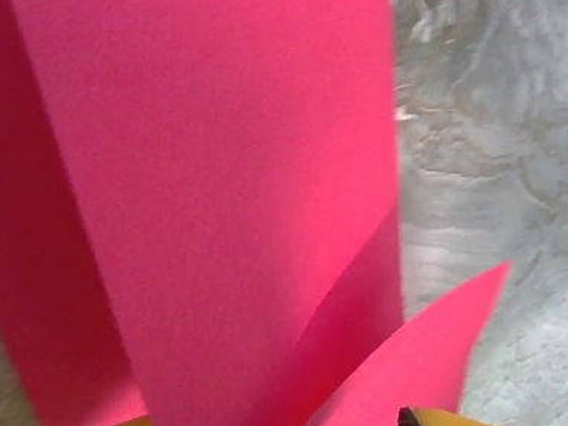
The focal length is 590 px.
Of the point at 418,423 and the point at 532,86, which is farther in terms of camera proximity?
the point at 532,86

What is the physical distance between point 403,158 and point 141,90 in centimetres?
8.2

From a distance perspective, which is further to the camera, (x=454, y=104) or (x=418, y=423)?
(x=454, y=104)

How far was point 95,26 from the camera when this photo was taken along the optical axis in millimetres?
83

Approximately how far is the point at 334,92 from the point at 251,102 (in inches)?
1.01

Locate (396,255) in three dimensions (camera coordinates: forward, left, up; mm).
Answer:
(157, -30, -11)

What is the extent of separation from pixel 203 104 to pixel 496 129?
0.120 m

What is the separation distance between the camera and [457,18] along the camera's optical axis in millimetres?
158

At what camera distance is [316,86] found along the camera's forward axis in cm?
12.0

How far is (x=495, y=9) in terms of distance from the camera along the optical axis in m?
0.172

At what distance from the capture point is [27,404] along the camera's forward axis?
9.1 cm

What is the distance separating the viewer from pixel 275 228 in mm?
116

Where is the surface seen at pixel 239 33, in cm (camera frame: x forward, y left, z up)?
(10.2, 0.8, 3.1)

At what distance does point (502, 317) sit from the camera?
8.63 inches

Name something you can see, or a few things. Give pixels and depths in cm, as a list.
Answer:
- paper [195,159]: 9.9 cm

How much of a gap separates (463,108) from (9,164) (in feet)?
0.421

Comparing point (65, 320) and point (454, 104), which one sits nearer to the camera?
point (65, 320)

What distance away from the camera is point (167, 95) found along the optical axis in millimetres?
93
